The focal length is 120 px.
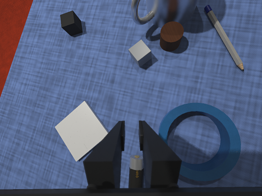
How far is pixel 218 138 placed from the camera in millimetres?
180

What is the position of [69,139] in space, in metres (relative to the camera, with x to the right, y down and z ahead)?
(-0.107, 0.073, 0.217)

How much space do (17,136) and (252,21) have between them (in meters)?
0.45

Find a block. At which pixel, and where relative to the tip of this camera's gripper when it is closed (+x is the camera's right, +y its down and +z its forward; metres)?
[140,53], offset (0.014, -0.096, 0.077)

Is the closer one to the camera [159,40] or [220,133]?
[220,133]

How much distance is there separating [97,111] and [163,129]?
0.383ft

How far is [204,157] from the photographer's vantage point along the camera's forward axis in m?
0.18

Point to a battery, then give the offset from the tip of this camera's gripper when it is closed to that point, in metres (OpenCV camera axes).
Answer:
(136, 171), offset (0.006, 0.076, 0.060)

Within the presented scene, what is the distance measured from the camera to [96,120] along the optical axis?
0.696ft

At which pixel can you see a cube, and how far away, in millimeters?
(71, 23), 222 millimeters

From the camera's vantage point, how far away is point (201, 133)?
0.606 ft

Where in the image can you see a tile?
[81,131]

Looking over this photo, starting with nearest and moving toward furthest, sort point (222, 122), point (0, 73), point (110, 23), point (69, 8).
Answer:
point (222, 122) → point (110, 23) → point (69, 8) → point (0, 73)

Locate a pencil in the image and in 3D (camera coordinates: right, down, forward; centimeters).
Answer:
[224, 37], at (14.1, -9.2, 18.9)

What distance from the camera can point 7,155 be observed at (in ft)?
0.80

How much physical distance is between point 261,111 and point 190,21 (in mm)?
173

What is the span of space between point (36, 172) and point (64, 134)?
3.52 inches

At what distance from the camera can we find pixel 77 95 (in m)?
0.23

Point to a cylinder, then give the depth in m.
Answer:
(171, 36), 0.183 m

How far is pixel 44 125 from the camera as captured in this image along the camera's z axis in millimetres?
236

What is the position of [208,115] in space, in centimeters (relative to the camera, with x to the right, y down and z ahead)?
(10.8, 2.4, 17.4)

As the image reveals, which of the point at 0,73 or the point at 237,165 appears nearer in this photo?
the point at 237,165

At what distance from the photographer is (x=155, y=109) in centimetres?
20.2
